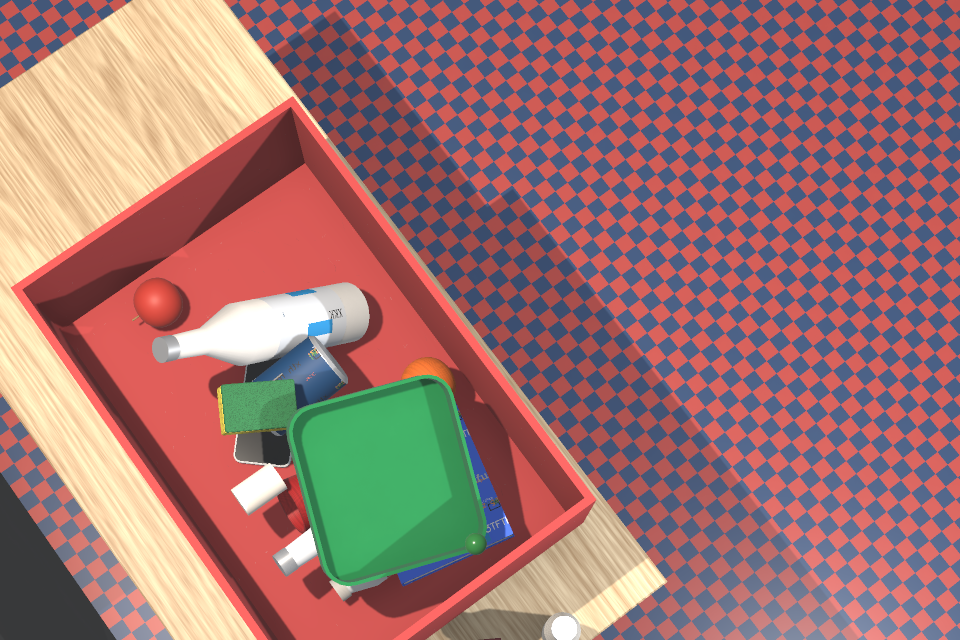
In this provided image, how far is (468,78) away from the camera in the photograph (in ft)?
11.167

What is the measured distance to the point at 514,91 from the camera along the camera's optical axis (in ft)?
11.153

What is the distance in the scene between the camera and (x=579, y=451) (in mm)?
3248

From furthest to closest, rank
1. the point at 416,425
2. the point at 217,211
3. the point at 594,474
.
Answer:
1. the point at 594,474
2. the point at 217,211
3. the point at 416,425

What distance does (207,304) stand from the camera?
92.83 inches

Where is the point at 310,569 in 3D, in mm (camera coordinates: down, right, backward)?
(310, -210, -2283)

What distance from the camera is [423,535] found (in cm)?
216.9

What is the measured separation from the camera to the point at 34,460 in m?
3.231

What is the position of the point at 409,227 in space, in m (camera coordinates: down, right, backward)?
(-0.168, -0.128, -3.337)

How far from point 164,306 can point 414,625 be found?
53.8cm

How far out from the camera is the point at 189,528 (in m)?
2.076

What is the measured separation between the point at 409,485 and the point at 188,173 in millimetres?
451

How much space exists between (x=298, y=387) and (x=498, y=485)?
0.979 feet

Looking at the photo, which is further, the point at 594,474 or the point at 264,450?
the point at 594,474

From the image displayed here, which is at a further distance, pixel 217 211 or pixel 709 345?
pixel 709 345

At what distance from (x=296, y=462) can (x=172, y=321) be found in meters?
0.314

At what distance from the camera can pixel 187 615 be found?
227.1cm
